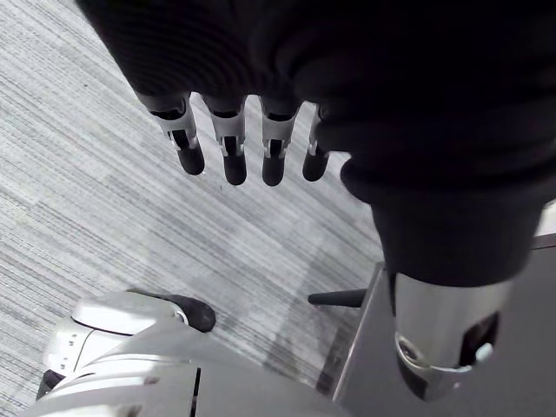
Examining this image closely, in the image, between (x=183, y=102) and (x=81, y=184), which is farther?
(x=81, y=184)

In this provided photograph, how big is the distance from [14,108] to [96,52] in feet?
0.690

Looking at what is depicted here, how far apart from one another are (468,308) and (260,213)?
62.1cm

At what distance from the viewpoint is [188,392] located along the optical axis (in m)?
0.137

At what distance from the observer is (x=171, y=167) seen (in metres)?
0.603

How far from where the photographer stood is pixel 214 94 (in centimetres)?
7.8

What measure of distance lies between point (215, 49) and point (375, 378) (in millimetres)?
383

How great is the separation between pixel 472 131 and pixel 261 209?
640 mm

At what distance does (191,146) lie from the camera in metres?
0.143

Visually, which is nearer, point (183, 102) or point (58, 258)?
point (183, 102)

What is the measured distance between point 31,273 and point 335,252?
26.05 inches

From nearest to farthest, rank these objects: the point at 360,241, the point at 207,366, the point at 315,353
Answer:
1. the point at 207,366
2. the point at 315,353
3. the point at 360,241

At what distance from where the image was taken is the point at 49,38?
556mm

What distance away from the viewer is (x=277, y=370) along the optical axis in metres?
0.609

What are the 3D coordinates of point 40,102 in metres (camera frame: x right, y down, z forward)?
(-0.502, -0.235, 0.525)

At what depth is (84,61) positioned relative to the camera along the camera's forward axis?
1.887 feet

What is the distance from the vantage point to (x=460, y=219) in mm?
46

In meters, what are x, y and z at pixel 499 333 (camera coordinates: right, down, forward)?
(0.201, 0.109, 0.241)

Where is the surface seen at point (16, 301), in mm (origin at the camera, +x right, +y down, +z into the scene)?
(-473, 148, 450)

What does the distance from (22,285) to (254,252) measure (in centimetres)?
43.8

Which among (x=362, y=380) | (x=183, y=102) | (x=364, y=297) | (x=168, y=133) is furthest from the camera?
(x=364, y=297)

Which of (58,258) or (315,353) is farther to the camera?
(315,353)

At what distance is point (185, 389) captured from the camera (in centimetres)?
13.8
